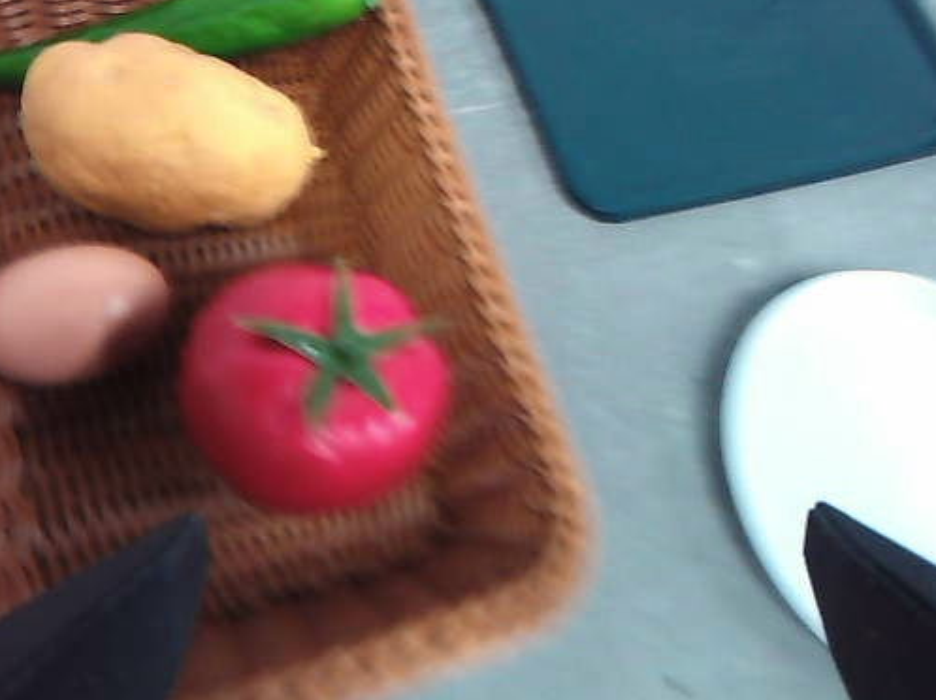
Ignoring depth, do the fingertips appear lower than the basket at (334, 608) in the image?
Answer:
No.
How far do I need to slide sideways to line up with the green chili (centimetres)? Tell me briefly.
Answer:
Close to 8.5 centimetres to the left.
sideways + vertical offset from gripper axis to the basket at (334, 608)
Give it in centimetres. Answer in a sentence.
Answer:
Adjust 5.7 centimetres to the left and 10.9 centimetres down.
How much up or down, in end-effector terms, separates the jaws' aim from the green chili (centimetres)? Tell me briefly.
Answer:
Just 7.3 centimetres up.
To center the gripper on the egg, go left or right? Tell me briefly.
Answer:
Left, judging by the image.
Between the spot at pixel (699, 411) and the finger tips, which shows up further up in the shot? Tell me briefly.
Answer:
In the shot, the spot at pixel (699, 411) appears further up.
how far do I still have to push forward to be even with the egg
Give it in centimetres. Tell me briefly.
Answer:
Close to 14.6 centimetres.
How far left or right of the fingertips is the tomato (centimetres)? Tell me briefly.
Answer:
5.7 centimetres to the left, roughly.
